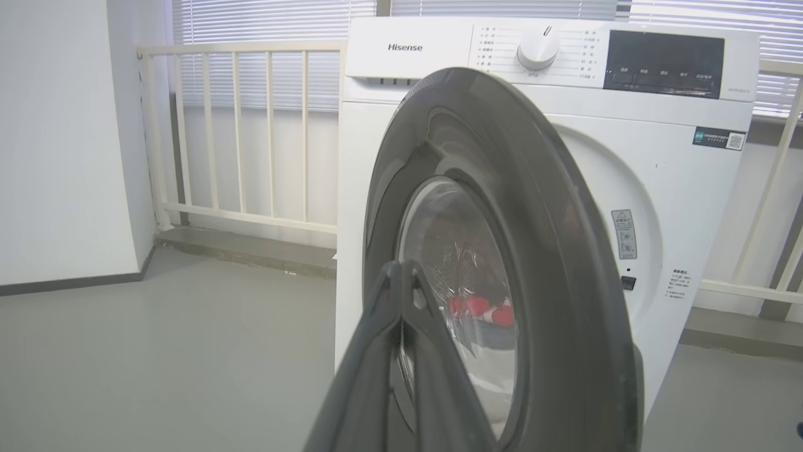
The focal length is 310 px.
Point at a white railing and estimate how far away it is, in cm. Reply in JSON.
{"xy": [283, 46], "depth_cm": 141.9}
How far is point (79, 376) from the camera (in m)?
0.82
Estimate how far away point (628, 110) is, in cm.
41.8
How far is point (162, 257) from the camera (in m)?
1.73
